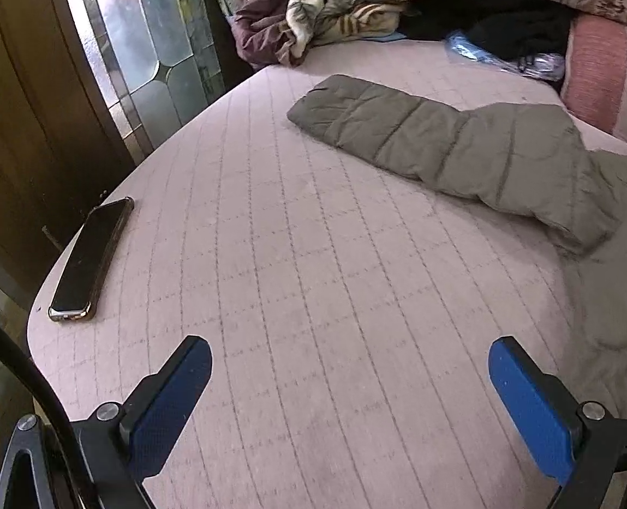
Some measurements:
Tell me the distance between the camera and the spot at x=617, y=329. 171 millimeters
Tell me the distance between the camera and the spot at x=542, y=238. 278 millimeters
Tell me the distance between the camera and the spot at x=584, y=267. 217 millimeters
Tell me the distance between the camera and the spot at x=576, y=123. 414 millimeters
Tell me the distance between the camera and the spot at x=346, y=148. 376 millimeters
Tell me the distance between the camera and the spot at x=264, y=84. 523 millimeters
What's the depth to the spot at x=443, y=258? 279 millimeters
